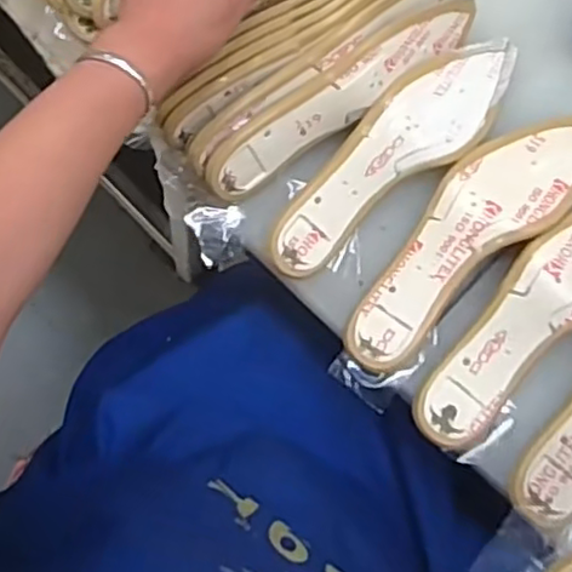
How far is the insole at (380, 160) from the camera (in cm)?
59.9
